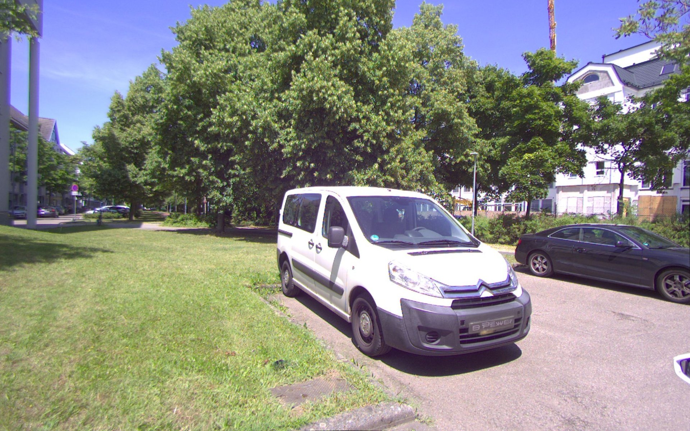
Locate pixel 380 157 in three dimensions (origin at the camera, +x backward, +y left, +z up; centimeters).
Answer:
(-1345, -126, 221)

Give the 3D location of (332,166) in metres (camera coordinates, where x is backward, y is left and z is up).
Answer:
(-13.13, 0.58, 1.83)

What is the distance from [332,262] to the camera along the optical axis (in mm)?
4410

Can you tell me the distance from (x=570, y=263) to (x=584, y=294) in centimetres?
165

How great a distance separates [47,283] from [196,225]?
20.8 m

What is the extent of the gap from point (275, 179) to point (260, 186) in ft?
3.97

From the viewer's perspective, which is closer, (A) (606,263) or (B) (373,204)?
(B) (373,204)

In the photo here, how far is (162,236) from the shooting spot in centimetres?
1566

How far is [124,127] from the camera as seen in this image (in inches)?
1262

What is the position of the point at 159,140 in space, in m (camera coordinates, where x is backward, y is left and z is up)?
(-18.45, 9.84, 3.91)

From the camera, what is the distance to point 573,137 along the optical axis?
17374 millimetres

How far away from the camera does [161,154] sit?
19.0 meters

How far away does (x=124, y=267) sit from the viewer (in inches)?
252

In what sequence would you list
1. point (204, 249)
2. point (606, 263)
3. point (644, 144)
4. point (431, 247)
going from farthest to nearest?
point (644, 144), point (204, 249), point (606, 263), point (431, 247)

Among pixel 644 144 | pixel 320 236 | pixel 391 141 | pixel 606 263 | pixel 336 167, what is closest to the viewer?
pixel 320 236

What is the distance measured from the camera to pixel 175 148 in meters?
18.4

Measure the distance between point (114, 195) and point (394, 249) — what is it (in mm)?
34535

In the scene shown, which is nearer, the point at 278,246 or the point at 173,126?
the point at 278,246

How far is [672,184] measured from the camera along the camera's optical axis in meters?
39.7

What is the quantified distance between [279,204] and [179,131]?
46.7 ft

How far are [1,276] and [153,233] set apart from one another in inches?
536

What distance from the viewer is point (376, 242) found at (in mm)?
3911

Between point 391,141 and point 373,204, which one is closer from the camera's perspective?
point 373,204
